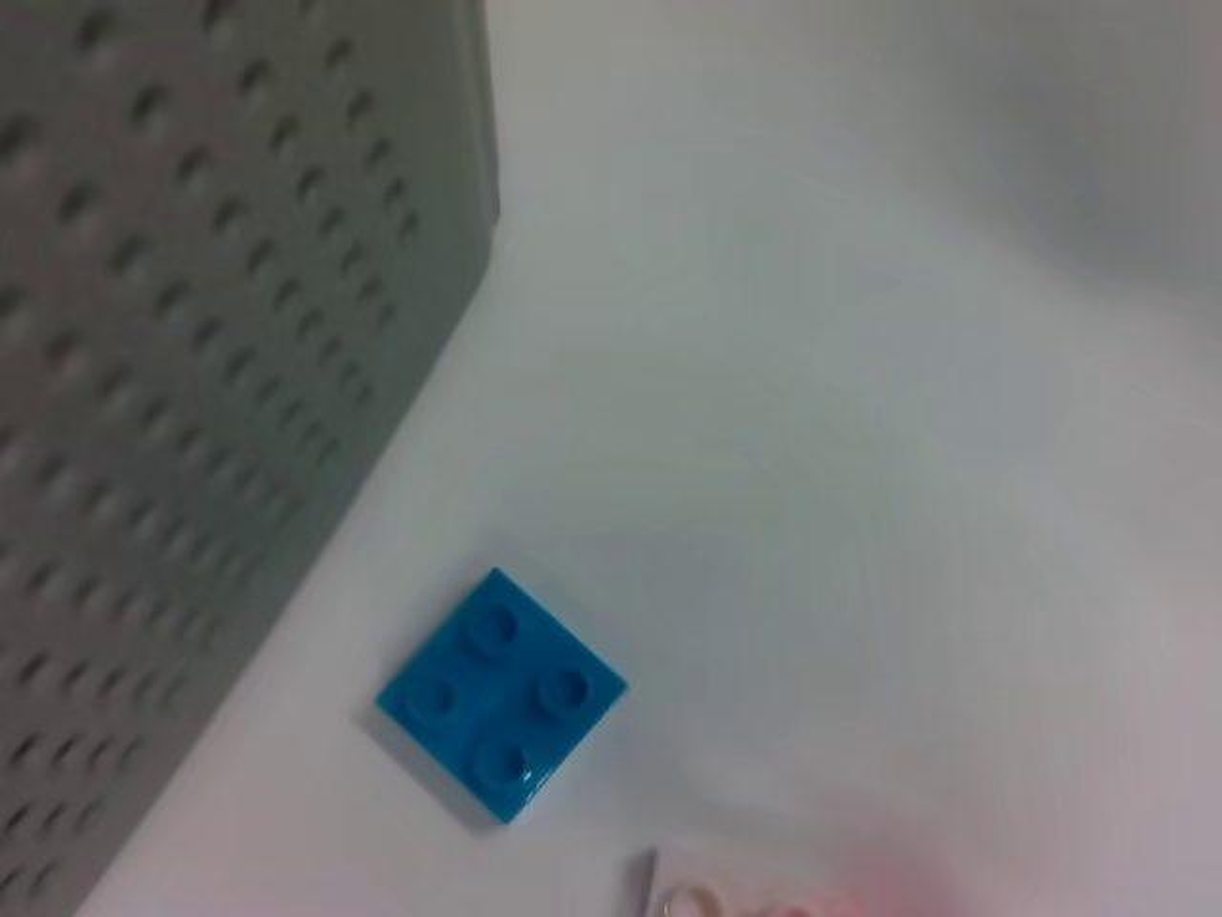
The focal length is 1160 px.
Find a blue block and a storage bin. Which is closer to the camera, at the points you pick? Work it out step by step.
Blue block: pixel (503, 694), depth ≈ 19.7 cm
Storage bin: pixel (191, 383), depth ≈ 12.0 cm
Depths: 12.0 < 19.7
Answer: storage bin
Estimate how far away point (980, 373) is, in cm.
21.7
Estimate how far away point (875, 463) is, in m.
0.214
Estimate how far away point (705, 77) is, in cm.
23.0
